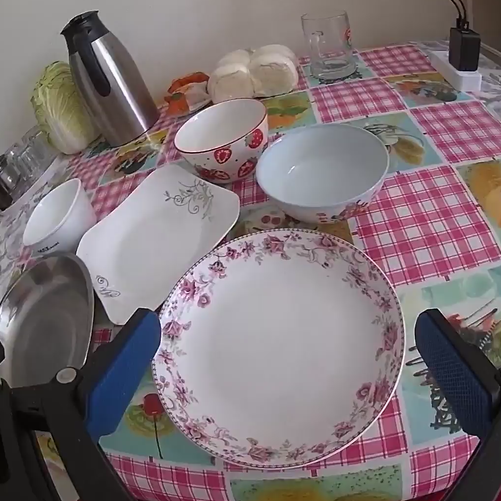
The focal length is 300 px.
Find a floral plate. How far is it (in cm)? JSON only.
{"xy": [277, 360], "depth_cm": 19.9}
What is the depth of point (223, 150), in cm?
29.1
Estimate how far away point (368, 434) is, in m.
0.15
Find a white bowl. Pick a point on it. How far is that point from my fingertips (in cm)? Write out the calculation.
Where the fingertips would meet: at (288, 307), depth ≈ 12.9 cm
White bowl: at (321, 172), depth ≈ 28.4 cm
Ahead = object depth - fingertip depth = 28.4 - 12.9 = 15.5 cm
Right of the fingertips ≈ 3.3 cm
Down from the fingertips ≈ -8.7 cm
Distance = √(ahead² + right² + down²) = √(15.5² + 3.3² + (-8.7)²) = 18.1 cm
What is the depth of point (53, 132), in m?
0.47
